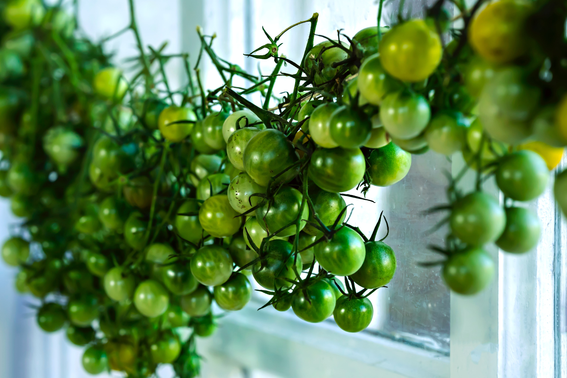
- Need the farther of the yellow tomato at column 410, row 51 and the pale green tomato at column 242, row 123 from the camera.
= pale green tomato
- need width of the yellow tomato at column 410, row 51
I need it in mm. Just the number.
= 27
